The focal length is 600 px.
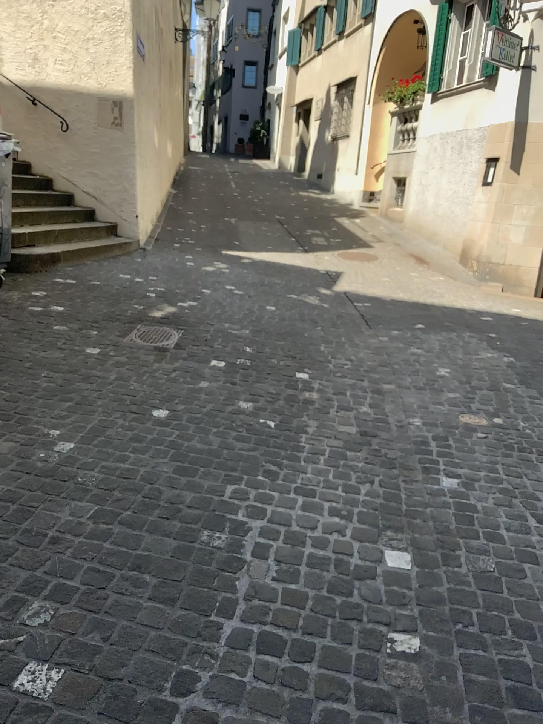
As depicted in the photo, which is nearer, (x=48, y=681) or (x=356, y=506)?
(x=48, y=681)

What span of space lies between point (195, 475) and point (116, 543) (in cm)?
58

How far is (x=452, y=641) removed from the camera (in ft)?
6.18

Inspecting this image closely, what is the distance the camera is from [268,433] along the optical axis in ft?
10.4

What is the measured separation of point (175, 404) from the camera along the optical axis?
338cm

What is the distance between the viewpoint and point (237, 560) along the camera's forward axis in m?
2.15

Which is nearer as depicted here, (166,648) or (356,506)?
(166,648)

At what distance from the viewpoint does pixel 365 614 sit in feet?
6.42

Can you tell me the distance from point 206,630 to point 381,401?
2273mm

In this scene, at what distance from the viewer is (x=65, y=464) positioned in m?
2.63

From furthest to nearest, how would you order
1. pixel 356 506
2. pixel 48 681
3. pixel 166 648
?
pixel 356 506 → pixel 166 648 → pixel 48 681

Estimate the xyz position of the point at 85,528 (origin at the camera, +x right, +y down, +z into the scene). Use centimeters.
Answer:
(-69, 62, 221)

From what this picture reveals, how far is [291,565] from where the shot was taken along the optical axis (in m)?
2.15

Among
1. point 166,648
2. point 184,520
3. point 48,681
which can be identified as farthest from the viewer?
point 184,520

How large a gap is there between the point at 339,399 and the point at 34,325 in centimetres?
236

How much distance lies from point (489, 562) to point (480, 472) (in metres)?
0.77

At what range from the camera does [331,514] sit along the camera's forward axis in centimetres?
249

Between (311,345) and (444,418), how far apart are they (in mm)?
1487

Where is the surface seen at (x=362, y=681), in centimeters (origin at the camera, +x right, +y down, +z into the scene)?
(25, 91, 170)

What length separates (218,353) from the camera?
14.2 ft

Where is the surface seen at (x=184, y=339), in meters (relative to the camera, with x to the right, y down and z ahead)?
(-0.67, -0.15, 4.56)

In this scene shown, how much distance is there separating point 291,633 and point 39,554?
895mm
